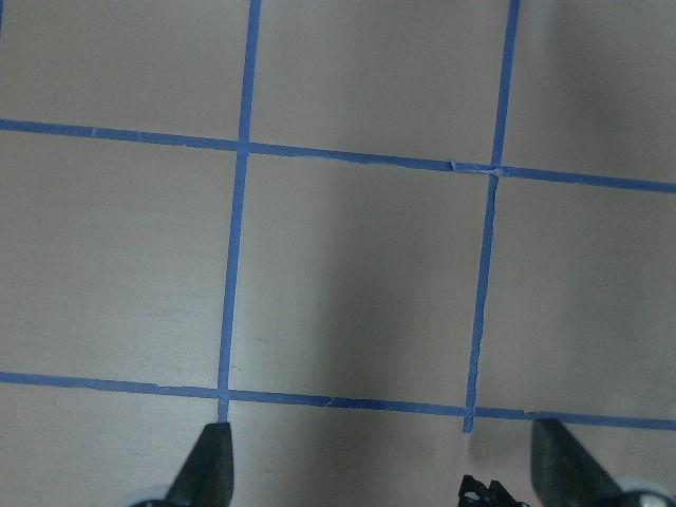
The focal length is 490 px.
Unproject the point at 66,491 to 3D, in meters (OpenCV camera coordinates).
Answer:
(-0.268, 0.230, 0.475)

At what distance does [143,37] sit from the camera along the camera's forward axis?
461 millimetres

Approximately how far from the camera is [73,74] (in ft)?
1.510

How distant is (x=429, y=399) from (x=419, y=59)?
0.333 metres

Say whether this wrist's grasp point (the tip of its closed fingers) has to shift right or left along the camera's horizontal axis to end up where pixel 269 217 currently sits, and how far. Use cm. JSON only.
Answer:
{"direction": "left", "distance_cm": 8.1}

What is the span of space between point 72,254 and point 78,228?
2.5cm

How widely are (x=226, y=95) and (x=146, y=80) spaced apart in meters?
0.076

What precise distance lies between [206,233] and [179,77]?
15.0 cm

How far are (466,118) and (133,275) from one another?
1.166 feet

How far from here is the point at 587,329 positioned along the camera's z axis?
0.490 m

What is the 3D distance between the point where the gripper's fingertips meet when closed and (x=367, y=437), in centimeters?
34.8

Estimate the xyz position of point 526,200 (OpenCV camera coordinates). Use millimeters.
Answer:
(183, -55, 483)

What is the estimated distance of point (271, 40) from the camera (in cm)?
46.7

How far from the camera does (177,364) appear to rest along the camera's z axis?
0.475 meters

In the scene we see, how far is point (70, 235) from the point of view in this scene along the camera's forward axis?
1.530 ft

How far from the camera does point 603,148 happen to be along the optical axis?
1.587 feet

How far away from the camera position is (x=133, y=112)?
0.464 metres

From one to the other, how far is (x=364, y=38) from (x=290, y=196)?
16.8 cm

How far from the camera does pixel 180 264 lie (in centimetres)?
47.2

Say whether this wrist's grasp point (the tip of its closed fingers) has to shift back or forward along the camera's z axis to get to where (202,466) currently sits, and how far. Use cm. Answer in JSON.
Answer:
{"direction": "back", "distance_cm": 4.1}

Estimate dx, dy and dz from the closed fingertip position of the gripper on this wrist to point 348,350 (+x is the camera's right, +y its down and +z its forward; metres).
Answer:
(-0.005, 0.036, 0.321)

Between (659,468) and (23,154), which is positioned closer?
(23,154)

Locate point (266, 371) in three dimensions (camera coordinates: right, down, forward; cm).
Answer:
(-7.2, 11.3, 47.9)
